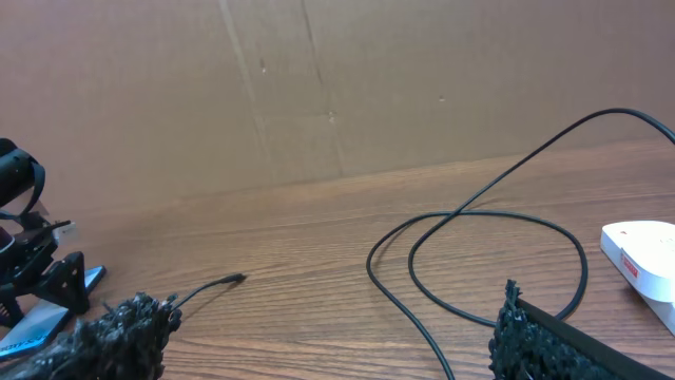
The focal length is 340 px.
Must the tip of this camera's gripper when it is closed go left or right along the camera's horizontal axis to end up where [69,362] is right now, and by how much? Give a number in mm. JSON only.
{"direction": "left", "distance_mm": 47}

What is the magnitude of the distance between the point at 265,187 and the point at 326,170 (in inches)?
5.39

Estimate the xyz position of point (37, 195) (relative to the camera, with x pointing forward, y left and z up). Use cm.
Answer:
(43.3, 38.0, -0.9)

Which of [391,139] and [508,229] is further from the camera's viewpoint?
[391,139]

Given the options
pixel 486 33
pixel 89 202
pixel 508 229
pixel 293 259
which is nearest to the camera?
pixel 508 229

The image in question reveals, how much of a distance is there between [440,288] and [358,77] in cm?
37.6

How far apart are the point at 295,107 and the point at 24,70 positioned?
1.971 ft

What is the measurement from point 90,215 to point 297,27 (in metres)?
0.670

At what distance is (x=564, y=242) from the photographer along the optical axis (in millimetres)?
359

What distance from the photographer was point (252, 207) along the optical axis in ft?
2.072

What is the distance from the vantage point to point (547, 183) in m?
0.468

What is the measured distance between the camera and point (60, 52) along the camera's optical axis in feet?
2.228

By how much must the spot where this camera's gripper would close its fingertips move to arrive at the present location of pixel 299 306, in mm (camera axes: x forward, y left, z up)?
(275, 38, -93)

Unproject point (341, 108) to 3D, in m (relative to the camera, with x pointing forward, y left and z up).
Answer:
(0.606, -0.012, 0.142)

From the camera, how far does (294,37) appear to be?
57.1 centimetres

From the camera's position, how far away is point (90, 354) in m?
0.065

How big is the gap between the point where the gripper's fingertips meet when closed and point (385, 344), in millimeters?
235

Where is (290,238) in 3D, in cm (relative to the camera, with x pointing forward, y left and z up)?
(50.1, 6.4, -7.2)

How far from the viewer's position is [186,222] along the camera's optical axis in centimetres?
64.5

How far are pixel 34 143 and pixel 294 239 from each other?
0.743 metres

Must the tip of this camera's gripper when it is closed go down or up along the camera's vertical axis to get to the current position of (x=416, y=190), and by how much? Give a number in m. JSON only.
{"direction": "up", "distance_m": 0.032}

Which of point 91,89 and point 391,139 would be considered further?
point 91,89

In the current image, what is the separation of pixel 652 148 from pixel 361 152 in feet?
1.417

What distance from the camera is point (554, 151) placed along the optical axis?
1.794ft

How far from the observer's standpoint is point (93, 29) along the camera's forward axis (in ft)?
2.107

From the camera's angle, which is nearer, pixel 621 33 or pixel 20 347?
pixel 20 347

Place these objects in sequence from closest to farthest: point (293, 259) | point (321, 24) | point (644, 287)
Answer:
1. point (644, 287)
2. point (293, 259)
3. point (321, 24)
